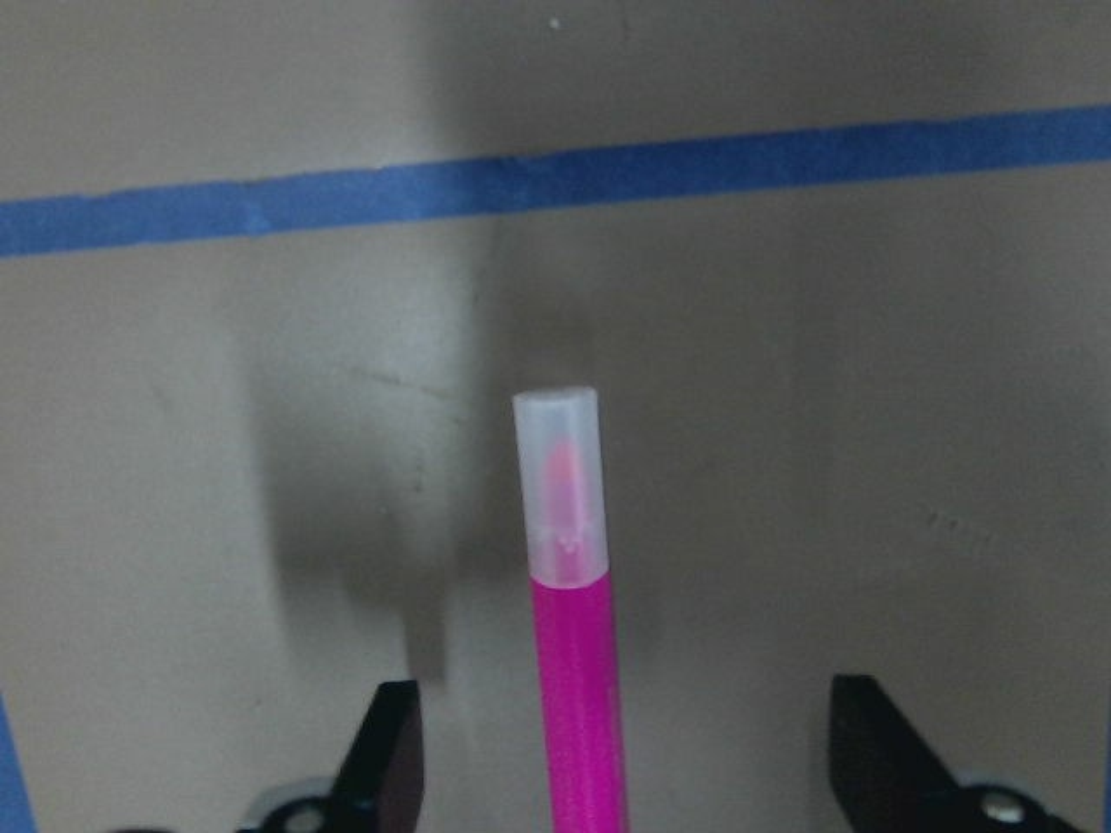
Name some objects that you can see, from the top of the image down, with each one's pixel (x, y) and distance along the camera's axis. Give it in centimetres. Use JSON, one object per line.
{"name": "blue tape", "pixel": [797, 158], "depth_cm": 15.0}
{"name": "pink marker", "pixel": [558, 431], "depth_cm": 15.3}

